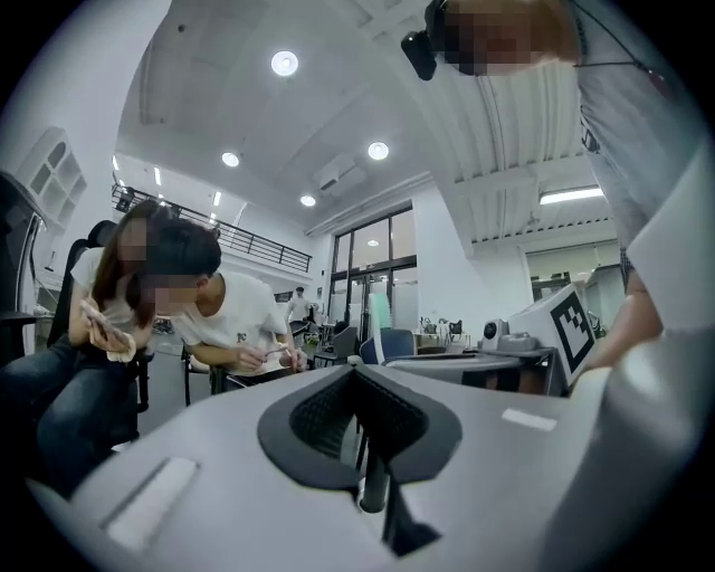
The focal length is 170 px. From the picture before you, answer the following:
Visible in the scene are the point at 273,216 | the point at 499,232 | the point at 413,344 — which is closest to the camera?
the point at 413,344

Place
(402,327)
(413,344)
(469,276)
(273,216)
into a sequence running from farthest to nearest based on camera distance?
(273,216) → (402,327) → (469,276) → (413,344)

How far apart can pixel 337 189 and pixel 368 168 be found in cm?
121.3

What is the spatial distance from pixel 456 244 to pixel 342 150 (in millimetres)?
4049

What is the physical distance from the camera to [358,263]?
5810 mm

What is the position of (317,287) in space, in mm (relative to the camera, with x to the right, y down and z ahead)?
(-1422, 165, 6501)

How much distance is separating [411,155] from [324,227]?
13.522ft

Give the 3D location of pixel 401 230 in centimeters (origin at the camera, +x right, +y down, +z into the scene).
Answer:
(144.4, -161.7, 494.7)

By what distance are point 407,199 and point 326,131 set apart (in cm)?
297.4

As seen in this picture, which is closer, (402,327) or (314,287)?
(402,327)

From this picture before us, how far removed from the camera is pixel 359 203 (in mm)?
5296

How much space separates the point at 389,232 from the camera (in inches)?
205.54

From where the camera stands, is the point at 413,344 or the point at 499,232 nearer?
the point at 413,344

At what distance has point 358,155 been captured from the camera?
4.28 metres

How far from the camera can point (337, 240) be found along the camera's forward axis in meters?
6.82

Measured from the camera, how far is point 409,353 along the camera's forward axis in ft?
3.36

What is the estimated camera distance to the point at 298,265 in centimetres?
671.1

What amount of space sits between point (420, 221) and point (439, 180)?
2.81 m

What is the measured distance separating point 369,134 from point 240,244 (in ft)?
17.09

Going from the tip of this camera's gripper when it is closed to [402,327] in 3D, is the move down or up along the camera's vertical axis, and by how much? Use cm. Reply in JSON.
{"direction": "down", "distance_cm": 112.1}

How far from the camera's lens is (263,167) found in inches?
181.59

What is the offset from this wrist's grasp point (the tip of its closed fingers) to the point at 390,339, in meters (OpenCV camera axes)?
(0.261, 0.362, 1.103)

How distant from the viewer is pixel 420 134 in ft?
3.68

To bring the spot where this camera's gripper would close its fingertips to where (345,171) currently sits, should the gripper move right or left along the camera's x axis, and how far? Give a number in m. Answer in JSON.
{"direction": "left", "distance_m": 0.265}

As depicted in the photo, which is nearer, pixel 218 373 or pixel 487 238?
pixel 218 373

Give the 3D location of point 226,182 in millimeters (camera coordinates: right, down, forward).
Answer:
(-4403, -3476, 4488)

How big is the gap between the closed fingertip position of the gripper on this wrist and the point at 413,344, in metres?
1.08
